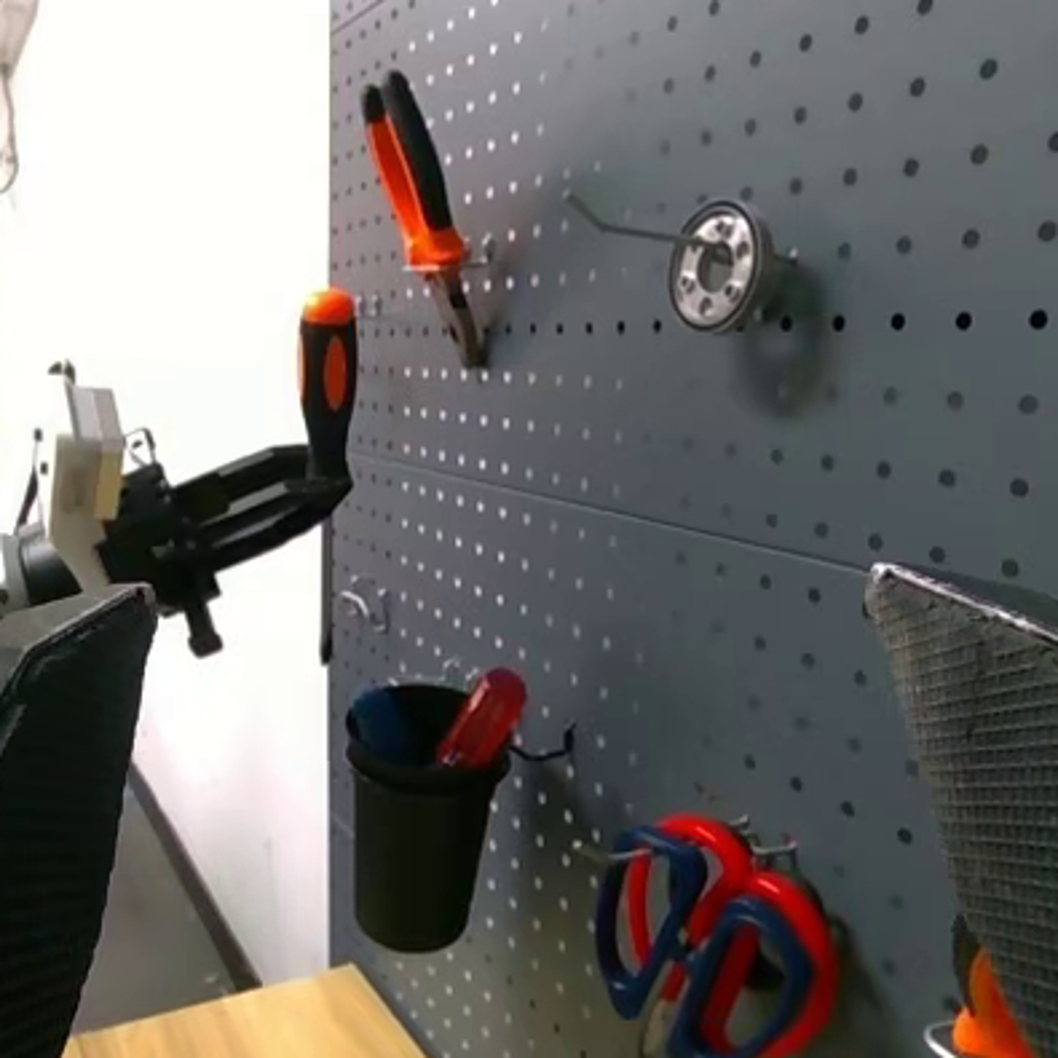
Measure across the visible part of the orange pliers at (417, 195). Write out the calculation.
Physical span ~ 15.5 cm
Opposite edges: (381, 86), (475, 366)
Apparent span = sqrt((475 - 381)**2 + (366 - 86)**2) = 295 px
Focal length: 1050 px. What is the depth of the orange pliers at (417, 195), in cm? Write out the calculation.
Distance from the camera = focal length * physical span / apparent span = 1050 * 15.5 / 295 = 55.2 cm
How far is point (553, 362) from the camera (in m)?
0.525
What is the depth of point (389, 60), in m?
0.664
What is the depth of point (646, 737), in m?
0.480
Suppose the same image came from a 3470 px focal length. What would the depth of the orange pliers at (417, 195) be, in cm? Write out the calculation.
Distance from the camera = focal length * physical span / apparent span = 3470 * 15.5 / 295 = 182.3 cm
